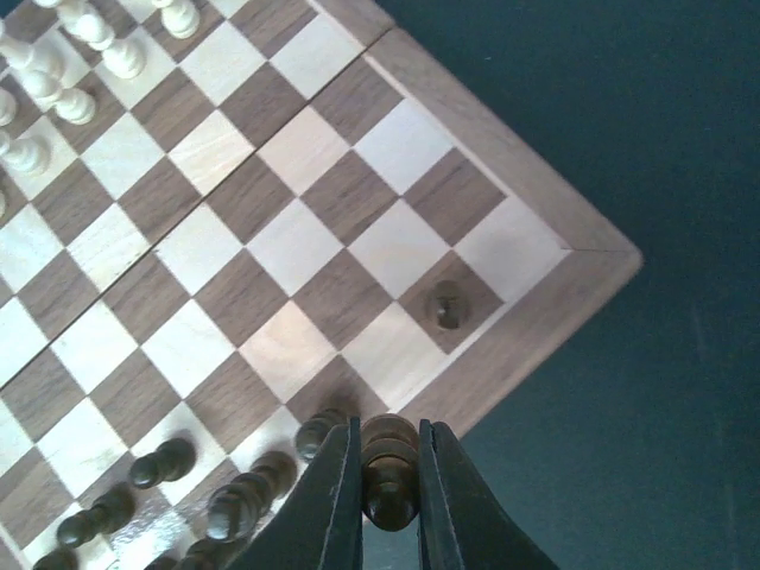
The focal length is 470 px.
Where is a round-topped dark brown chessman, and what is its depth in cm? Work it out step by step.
Location: (172, 460)
Edge pixels: (131, 480), (194, 449)
Span in pixels = sqrt((194 - 131)^2 + (480 - 449)^2) = 70 px
Actual span: about 2.7 cm
Distance from the camera = focal length * actual span / span in pixels = 470 * 2.7 / 70 = 18.1 cm
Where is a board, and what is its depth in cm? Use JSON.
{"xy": [226, 254], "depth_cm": 19.5}
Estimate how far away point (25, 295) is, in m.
0.20
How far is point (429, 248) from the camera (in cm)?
18.7
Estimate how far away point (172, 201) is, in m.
0.20
